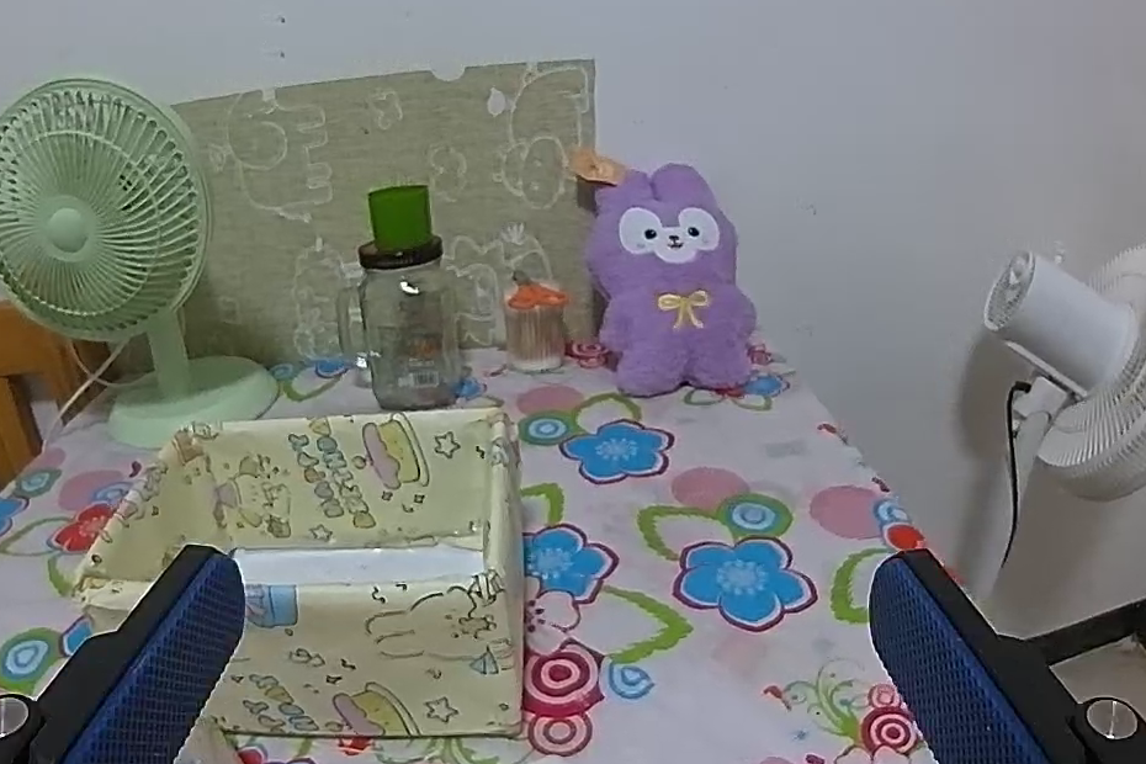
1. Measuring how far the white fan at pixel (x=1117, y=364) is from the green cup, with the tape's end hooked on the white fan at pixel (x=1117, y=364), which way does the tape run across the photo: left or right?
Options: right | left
left
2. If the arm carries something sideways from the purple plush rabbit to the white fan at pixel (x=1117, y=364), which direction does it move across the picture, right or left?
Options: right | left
right
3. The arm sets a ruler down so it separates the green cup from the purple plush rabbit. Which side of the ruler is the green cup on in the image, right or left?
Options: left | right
left
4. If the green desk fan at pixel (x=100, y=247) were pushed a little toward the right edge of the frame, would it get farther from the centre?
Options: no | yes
no
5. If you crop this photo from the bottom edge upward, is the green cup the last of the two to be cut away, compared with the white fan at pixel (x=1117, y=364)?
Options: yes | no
yes
